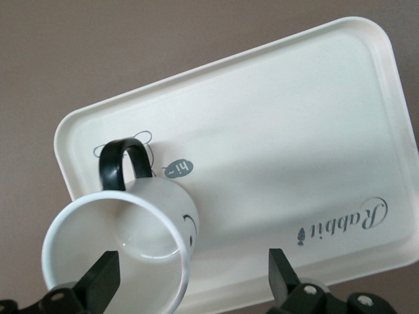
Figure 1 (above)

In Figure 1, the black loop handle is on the left.
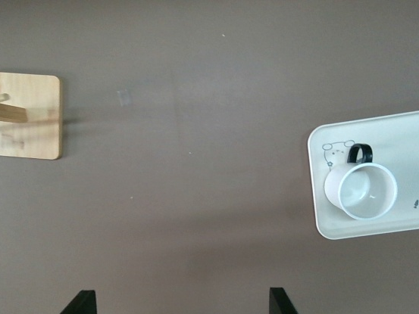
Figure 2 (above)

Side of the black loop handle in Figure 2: right.
